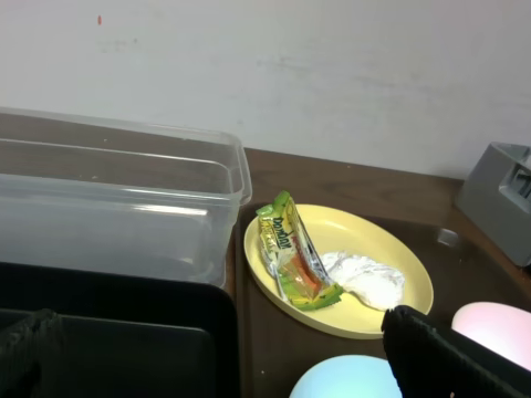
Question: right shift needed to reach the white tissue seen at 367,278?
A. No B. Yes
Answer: B

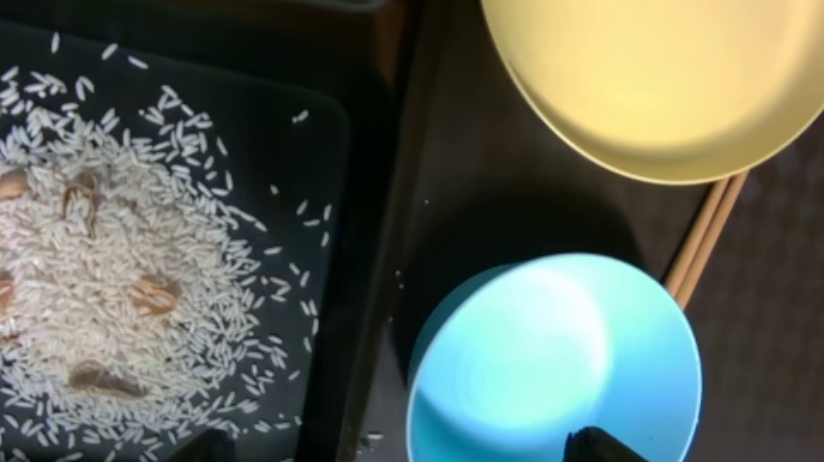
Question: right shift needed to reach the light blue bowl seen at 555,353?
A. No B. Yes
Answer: B

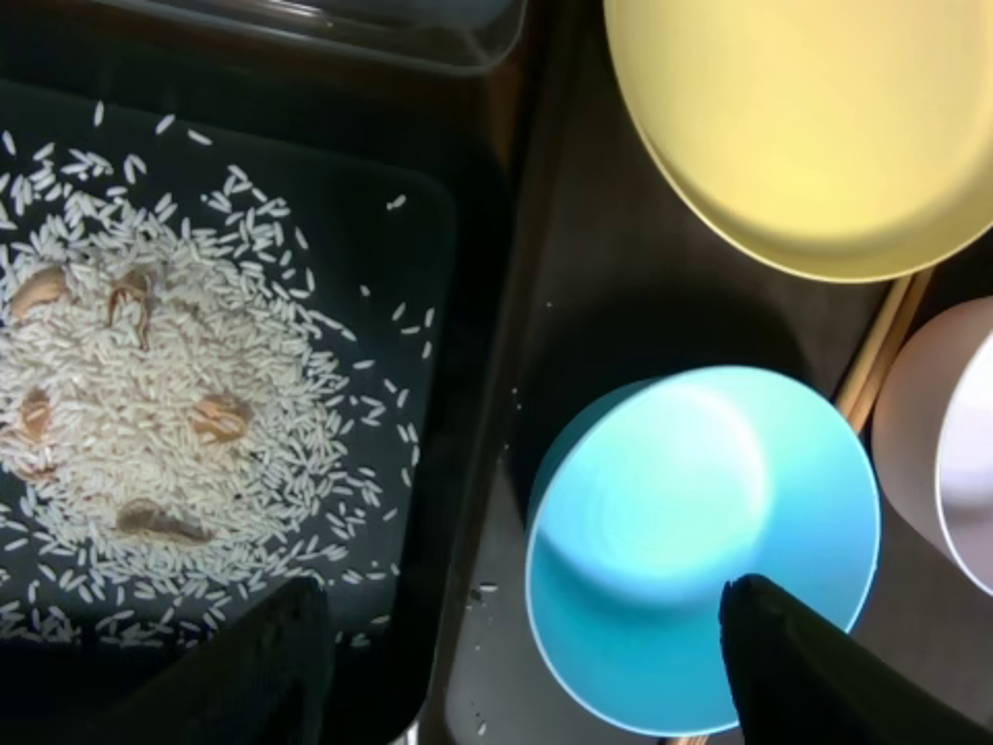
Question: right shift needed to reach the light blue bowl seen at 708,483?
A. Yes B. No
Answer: A

